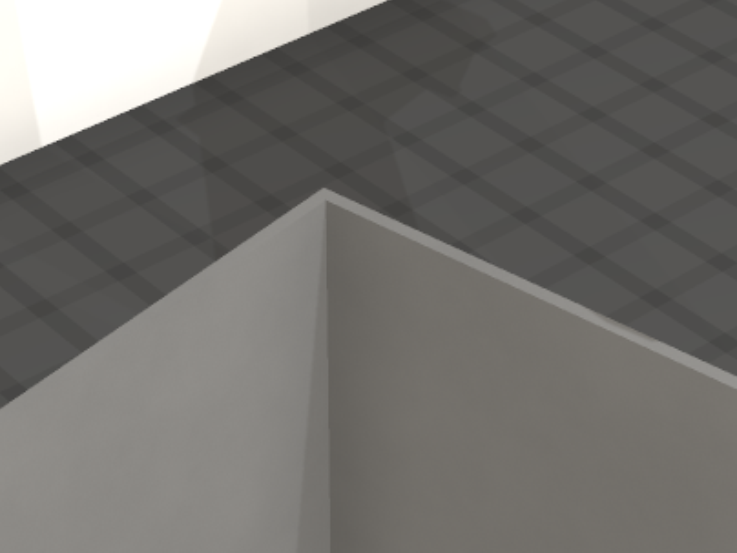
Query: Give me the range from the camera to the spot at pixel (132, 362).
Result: Around 68.0 centimeters
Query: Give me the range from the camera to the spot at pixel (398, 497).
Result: Around 76.8 centimeters
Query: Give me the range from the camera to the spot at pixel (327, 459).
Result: Around 78.1 centimeters
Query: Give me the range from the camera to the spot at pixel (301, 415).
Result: Around 75.9 centimeters
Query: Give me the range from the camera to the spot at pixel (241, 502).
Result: Around 75.1 centimeters
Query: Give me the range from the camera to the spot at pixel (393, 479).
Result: Around 76.6 centimeters
